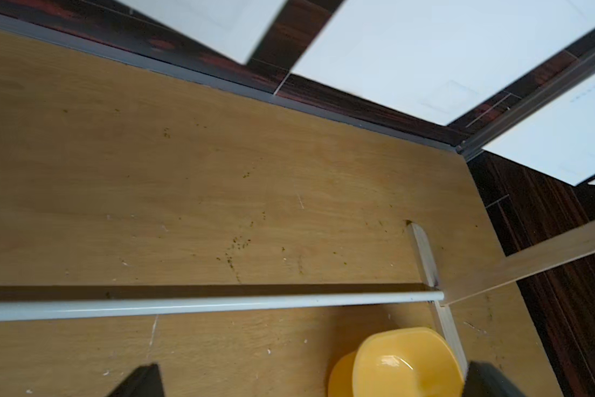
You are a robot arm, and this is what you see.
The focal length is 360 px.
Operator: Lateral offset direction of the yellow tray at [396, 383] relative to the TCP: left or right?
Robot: right
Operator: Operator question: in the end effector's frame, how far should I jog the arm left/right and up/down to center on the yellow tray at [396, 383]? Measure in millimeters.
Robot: right: 108; down: 315
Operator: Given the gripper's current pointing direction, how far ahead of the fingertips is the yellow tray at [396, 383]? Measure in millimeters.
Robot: 222
